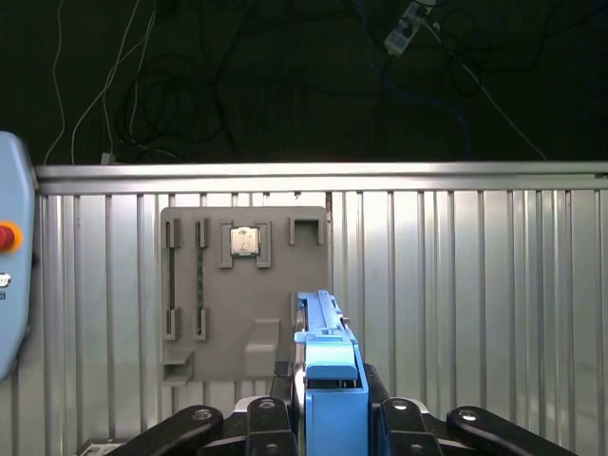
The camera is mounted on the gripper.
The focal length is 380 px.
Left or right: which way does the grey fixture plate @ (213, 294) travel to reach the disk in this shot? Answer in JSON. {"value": "right"}
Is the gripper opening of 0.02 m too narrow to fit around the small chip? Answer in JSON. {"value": true}
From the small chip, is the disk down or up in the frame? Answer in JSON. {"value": "down"}
